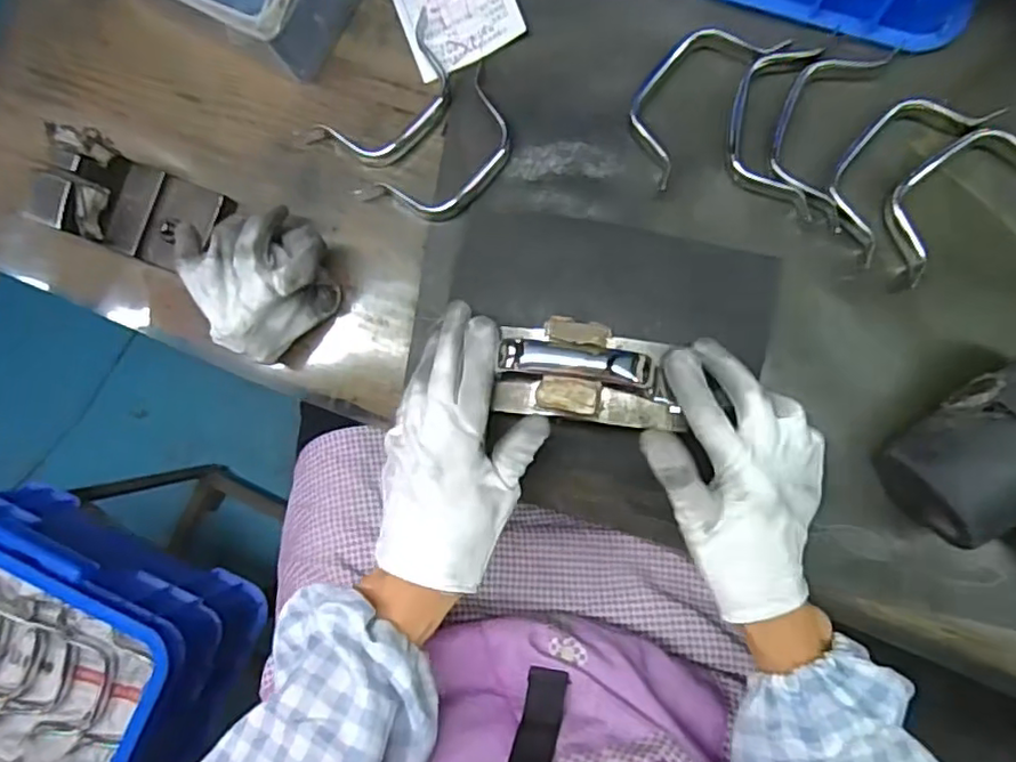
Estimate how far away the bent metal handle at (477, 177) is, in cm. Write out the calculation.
Edges: (483, 65), (355, 195)
True size: about 12.1 cm
Size in the image = sqrt((483 - 355)^2 + (195 - 65)^2) = 182 px
Focal length: about 700 px
Distance from the camera = focal length * true size / size in the image = 700 * 12.1 / 182 = 46.5 cm
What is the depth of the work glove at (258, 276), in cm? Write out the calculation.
Edges: (184, 285), (337, 286)
True size: about 10.0 cm
Size in the image = sqrt((337 - 184)^2 + (286 - 285)^2) = 153 px
Distance from the camera = focal length * true size / size in the image = 700 * 10.0 / 153 = 45.8 cm
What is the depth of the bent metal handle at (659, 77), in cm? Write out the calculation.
Edges: (790, 39), (659, 191)
True size: about 13.0 cm
Size in the image = sqrt((790 - 659)^2 + (191 - 39)^2) = 201 px
Distance from the camera = focal length * true size / size in the image = 700 * 13.0 / 201 = 45.3 cm
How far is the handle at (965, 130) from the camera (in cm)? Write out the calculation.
Edges: (1004, 108), (864, 266)
True size: about 13.2 cm
Size in the image = sqrt((1004 - 864)^2 + (266 - 108)^2) = 211 px
Distance from the camera = focal length * true size / size in the image = 700 * 13.2 / 211 = 43.8 cm
